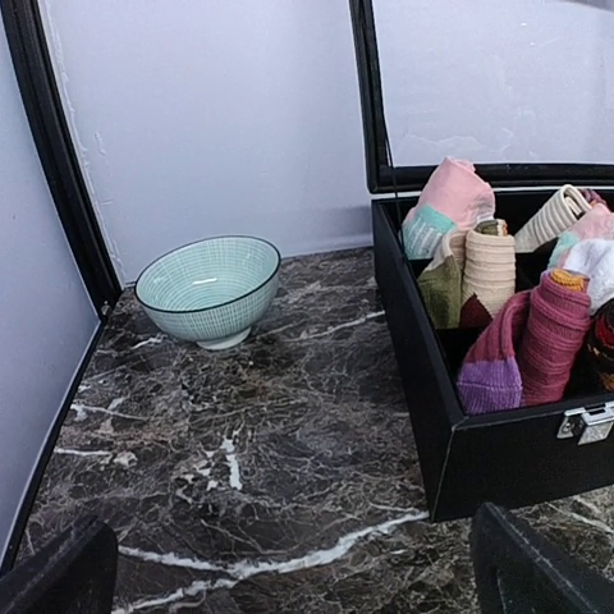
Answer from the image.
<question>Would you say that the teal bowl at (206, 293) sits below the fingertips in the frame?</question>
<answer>no</answer>
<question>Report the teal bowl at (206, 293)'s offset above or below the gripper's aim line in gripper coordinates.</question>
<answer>down 5.1 cm</answer>
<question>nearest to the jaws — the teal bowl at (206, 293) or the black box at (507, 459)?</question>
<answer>black box</answer>
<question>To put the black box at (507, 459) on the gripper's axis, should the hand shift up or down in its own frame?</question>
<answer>down</answer>
